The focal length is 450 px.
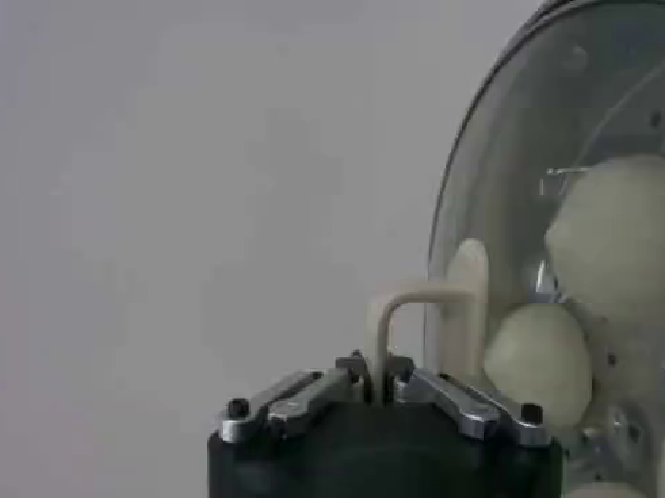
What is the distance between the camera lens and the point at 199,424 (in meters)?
0.546

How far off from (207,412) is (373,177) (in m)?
0.340

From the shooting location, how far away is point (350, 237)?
1.653 feet

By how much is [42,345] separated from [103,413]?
105 millimetres

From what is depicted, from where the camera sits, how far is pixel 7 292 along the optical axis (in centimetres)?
50.7

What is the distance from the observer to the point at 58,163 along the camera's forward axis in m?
0.480

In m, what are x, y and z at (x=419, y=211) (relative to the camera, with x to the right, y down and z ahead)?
(0.098, -0.042, 0.500)

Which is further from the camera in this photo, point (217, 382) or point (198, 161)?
point (217, 382)

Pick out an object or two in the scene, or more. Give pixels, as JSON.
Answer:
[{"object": "baozi", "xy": [630, 234]}]

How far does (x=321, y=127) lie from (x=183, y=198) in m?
0.167

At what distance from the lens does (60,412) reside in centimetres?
53.7

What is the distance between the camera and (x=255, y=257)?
0.505 m

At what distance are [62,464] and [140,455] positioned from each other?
9.2cm

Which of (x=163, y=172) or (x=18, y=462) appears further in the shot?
(x=18, y=462)

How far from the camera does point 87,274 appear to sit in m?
0.505

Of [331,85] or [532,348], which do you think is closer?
[532,348]

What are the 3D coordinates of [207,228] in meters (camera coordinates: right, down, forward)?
(-0.136, -0.023, 0.497)

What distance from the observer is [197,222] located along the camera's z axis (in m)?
0.495
